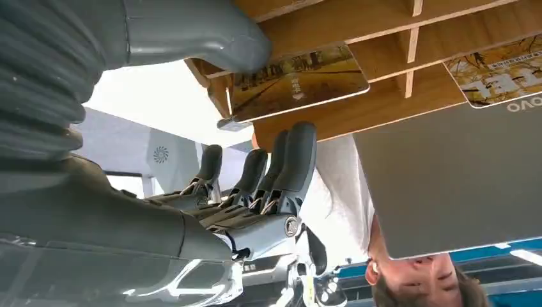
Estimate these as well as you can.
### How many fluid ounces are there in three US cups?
There are 24 US fluid ounces in three US cups.

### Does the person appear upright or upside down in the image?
The person appears upside down.

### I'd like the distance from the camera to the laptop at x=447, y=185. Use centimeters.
27.9 centimeters

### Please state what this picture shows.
The picture shows an upside-down view of a grey robotic hand near a wooden structure, with flat golden-patterned items, a grey panel and a person nearby.

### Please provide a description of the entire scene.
The scene appears inverted, with a dark grey robotic arm and hand occupying the left side. Wooden slats and flat rectangular items with golden pictures are along the top, beside a plain grey panel bearing partial lettering. A person in a light-coloured top is visible behind them in an indoor space.

